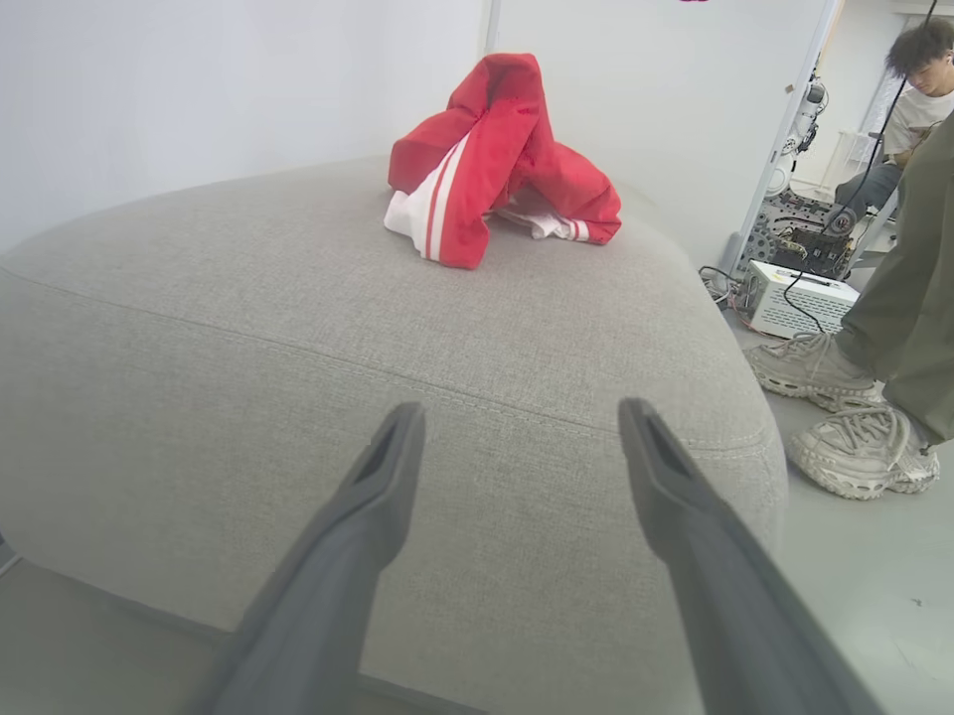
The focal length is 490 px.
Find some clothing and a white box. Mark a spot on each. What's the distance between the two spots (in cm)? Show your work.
Clothing: pixel (478, 162), depth: about 31.6 cm
White box: pixel (823, 296), depth: about 127.5 cm
Offset in the image plane: about 80.9 cm
Depth offset = 127.5 - 31.6 = 95.9 cm
Straight-line distance = sqrt(offset in the image plane^2 + depth offset^2) = sqrt(80.9^2 + 95.9^2) = 125.5 cm
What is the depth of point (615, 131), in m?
1.463
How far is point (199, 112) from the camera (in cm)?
58.8
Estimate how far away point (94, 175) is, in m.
0.492
